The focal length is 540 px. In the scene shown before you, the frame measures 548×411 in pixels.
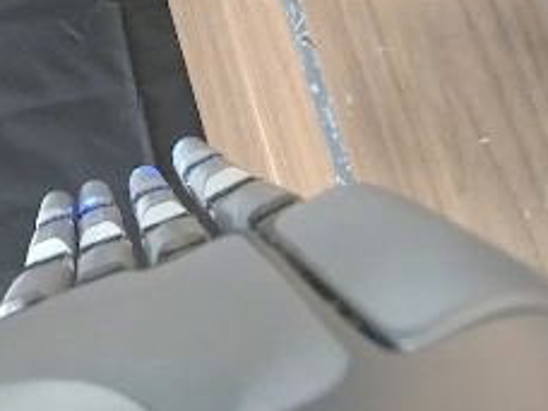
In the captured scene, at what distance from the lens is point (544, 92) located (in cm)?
16.5

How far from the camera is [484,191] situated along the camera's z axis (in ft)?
0.649

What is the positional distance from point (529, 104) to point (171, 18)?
40.3 centimetres

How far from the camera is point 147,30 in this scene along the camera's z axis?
507 mm

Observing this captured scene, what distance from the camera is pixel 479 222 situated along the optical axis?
20.5cm

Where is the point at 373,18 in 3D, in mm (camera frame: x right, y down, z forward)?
(34, -64, 219)

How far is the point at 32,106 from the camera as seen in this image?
0.466 meters

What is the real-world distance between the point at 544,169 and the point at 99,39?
0.415m

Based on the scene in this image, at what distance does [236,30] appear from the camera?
14.09 inches

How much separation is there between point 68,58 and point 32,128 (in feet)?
0.238

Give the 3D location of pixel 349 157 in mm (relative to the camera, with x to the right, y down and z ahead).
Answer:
(31, -21, 272)

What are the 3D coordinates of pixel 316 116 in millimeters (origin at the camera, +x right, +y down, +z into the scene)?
(18, -41, 288)

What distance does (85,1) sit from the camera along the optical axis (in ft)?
1.600

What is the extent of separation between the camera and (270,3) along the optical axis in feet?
0.974

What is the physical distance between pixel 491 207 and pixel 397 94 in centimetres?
4.8

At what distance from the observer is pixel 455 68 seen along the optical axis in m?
0.190
